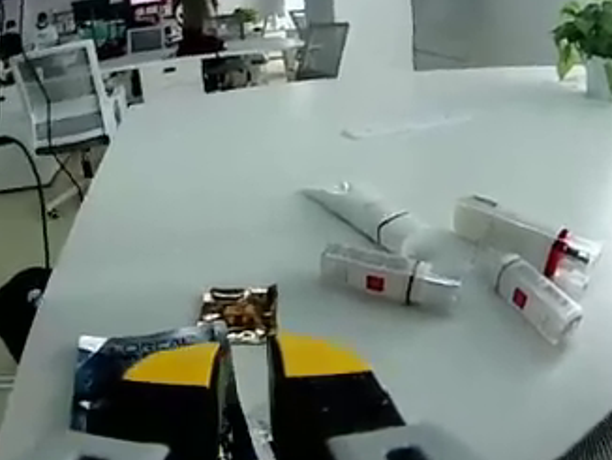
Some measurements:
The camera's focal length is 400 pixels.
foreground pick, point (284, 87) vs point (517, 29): point (284, 87)
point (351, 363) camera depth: 10.6 centimetres
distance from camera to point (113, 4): 432.2 centimetres
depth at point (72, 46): 147.2 centimetres
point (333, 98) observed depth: 95.3 centimetres
